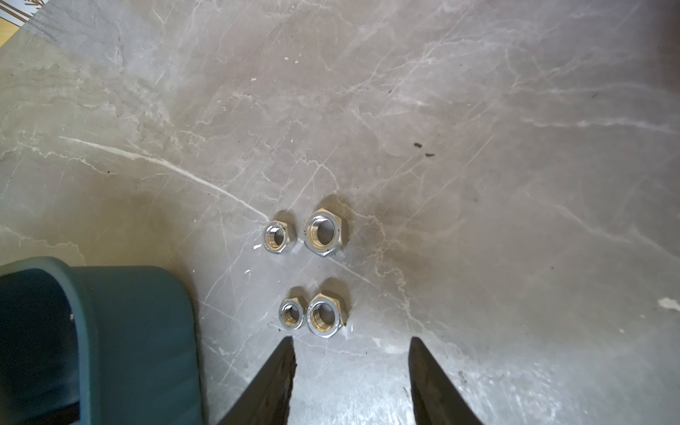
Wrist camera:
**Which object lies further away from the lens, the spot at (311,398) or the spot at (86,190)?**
spot at (86,190)

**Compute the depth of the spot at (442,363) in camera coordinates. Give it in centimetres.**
12.6

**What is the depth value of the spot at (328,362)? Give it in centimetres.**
14.4

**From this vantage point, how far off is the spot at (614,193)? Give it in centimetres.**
11.1

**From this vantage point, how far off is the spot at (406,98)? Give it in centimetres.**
14.5

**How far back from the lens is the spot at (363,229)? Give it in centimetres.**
14.5

